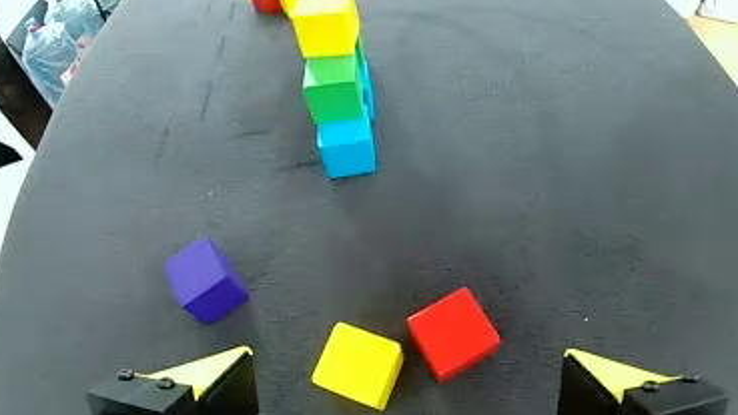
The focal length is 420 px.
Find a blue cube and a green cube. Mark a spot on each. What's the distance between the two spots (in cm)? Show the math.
Blue cube: pixel (343, 143), depth: about 23.7 cm
Green cube: pixel (331, 81), depth: about 22.0 cm
Offset in the image plane: about 3.2 cm
Depth offset = 23.7 - 22.0 = 1.7 cm
Distance = sqrt(offset in the image plane^2 + depth offset^2) = sqrt(3.2^2 + 1.7^2) = 3.6 cm
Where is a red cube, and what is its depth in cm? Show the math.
Position in the image: (452, 331)
Opposite edges: (421, 352), (485, 315)
Size in the image = sqrt((485 - 421)^2 + (352 - 315)^2) = 74 px
Actual size: about 3.2 cm
Depth = focal length * actual size / size in the image = 420 * 3.2 / 74 = 18.2 cm
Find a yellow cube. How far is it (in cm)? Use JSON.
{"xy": [357, 367], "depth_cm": 17.1}
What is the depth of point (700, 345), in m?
0.184
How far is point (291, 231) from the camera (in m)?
0.242
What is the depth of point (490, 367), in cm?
19.3
